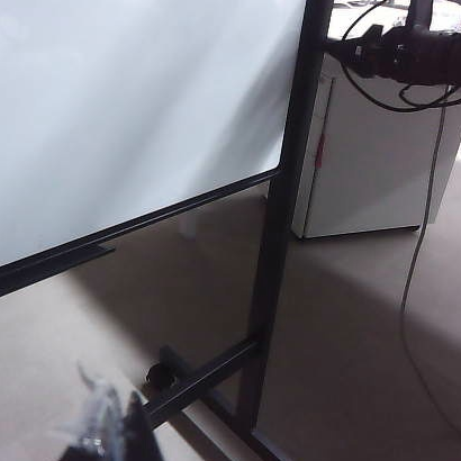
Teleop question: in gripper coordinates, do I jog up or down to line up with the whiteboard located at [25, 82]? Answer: down
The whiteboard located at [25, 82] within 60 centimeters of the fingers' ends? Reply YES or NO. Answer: YES
